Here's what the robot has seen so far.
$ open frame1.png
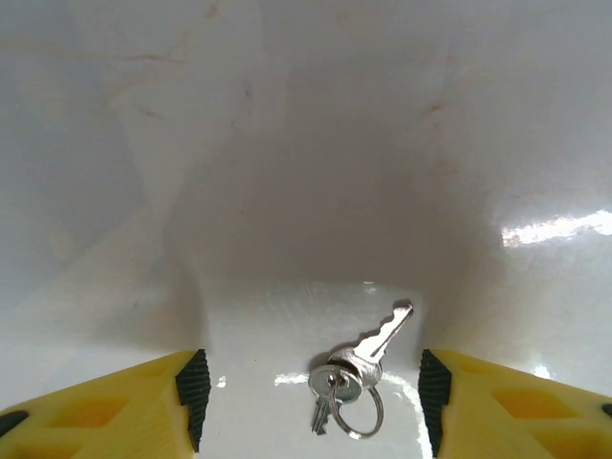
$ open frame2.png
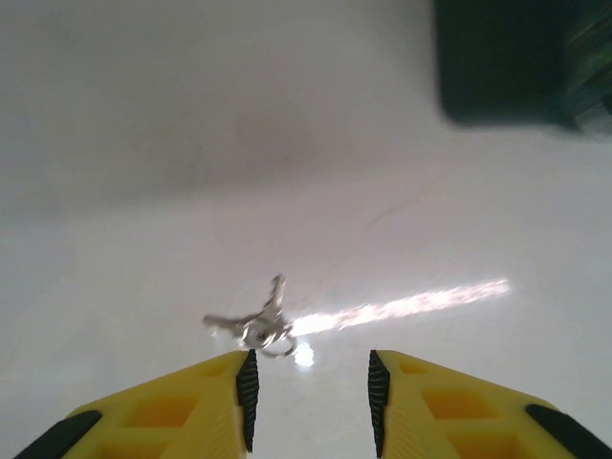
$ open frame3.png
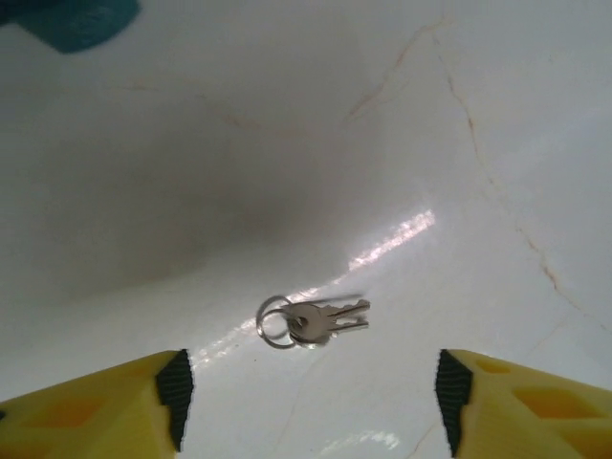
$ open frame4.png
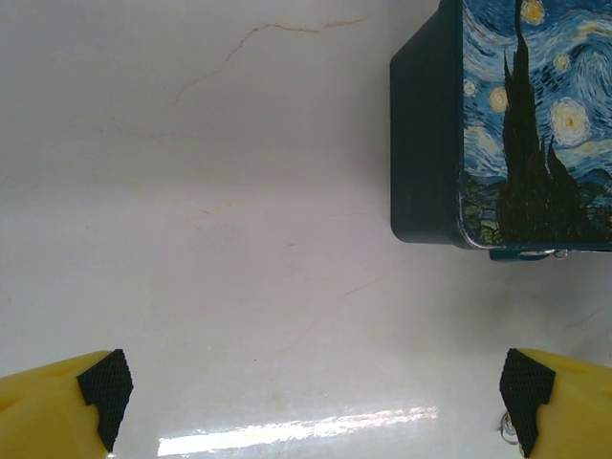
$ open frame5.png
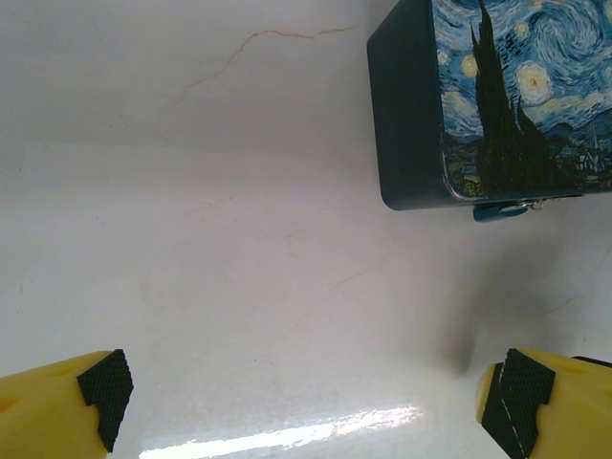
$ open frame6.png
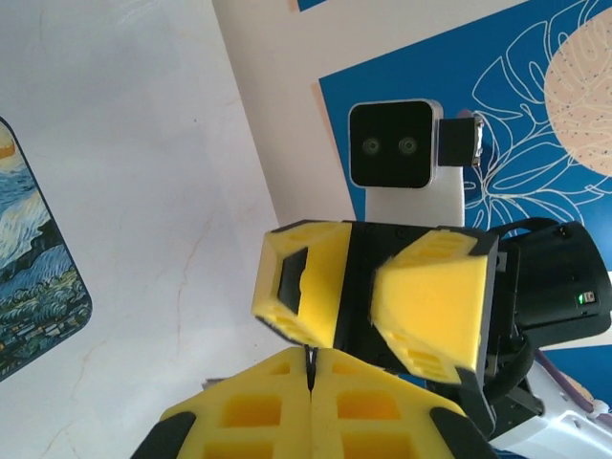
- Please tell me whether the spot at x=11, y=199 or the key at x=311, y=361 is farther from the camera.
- the spot at x=11, y=199
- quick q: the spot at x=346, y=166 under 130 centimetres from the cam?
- yes
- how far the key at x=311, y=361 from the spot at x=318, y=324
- approximately 6.7 centimetres
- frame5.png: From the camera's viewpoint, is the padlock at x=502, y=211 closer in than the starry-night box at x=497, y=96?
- no
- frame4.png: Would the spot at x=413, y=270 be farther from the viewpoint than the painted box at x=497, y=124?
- yes
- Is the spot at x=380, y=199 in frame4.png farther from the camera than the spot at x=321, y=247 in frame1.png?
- yes
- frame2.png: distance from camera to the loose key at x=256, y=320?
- approximately 16.6 centimetres
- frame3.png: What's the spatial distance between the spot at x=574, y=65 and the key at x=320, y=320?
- approximately 13.0 centimetres
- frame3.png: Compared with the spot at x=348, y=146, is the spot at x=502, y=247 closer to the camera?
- no
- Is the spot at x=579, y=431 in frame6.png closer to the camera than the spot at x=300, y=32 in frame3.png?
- no
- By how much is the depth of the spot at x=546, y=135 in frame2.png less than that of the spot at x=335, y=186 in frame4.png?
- 7.2 centimetres
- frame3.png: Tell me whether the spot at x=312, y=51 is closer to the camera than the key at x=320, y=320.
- yes
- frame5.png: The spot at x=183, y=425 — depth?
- approximately 21.3 centimetres
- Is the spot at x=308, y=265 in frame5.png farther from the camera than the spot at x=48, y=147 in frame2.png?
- yes
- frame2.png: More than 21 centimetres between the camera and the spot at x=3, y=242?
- no
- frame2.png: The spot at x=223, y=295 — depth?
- approximately 16.2 centimetres
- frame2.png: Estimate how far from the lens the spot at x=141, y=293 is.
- approximately 15.9 centimetres
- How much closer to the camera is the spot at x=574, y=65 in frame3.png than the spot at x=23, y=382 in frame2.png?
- 2.9 centimetres
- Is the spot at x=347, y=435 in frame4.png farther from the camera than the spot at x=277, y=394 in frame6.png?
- yes
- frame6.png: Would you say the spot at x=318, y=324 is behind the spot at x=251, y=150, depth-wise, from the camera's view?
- no
